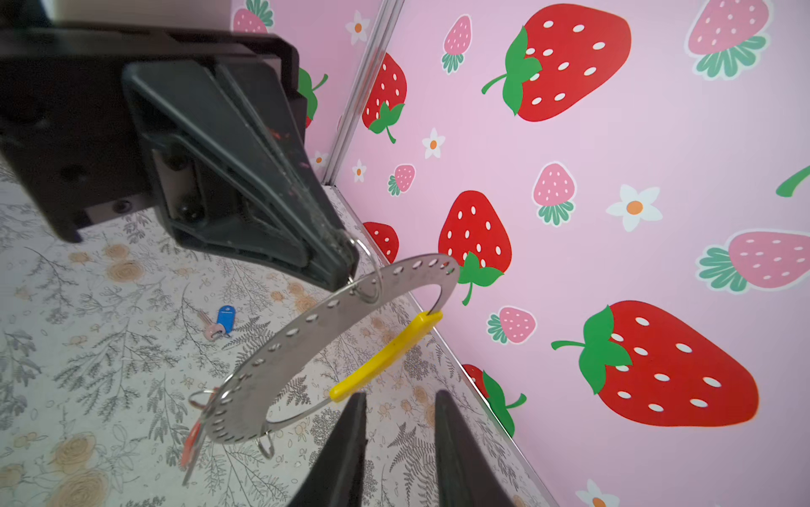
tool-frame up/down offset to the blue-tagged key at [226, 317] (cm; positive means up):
-20.1
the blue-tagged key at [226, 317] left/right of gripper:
left
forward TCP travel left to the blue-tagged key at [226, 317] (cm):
28.7
